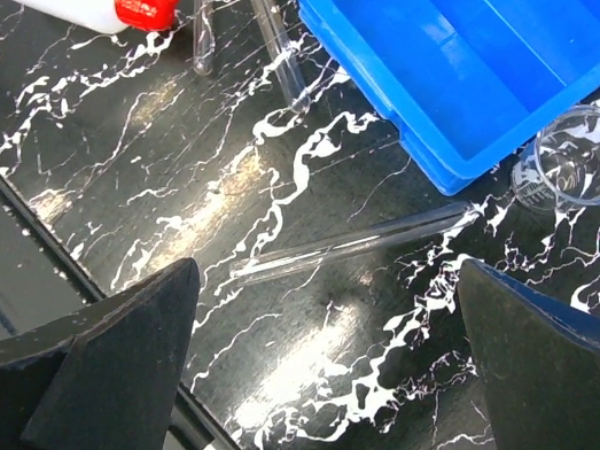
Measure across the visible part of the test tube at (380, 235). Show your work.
Physical span ≈ 18.5 cm
Edge pixels: (232, 275), (475, 211)
Span in the image = sqrt((475 - 232)^2 + (275 - 211)^2) = 251 px
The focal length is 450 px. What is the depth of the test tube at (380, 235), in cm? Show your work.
Distance from the camera = focal length * physical span / span in the image = 450 * 18.5 / 251 = 33.2 cm
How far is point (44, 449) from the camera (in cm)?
7.0
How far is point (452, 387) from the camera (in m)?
0.308
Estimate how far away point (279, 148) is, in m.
0.347
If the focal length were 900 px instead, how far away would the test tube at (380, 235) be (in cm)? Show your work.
Distance from the camera = focal length * physical span / span in the image = 900 * 18.5 / 251 = 66.3 cm
